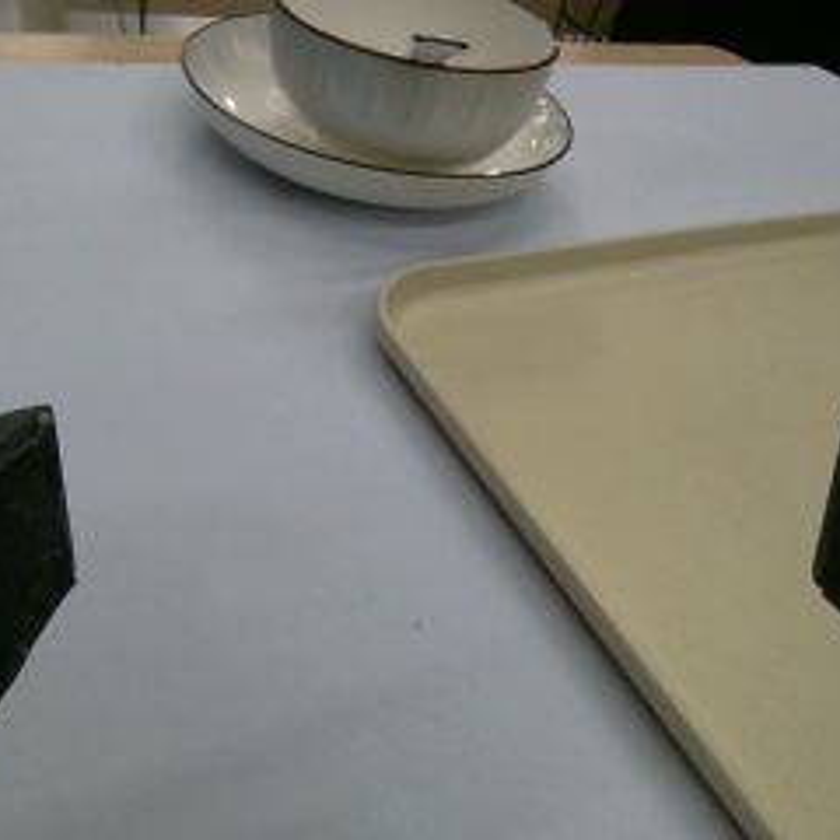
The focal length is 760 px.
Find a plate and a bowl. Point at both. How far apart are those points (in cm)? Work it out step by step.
Plate: at (299, 148), depth ≈ 28.5 cm
Bowl: at (411, 78), depth ≈ 26.5 cm
Difference in the image plane ≈ 4.4 cm
Depth difference = 28.5 - 26.5 = 2.0 cm
Distance = √(difference in the image plane² + depth difference²) = √(4.4² + 2.0²) = 4.8 cm
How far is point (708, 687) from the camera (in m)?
0.186
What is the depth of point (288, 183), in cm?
32.9
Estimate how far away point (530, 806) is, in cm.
15.8
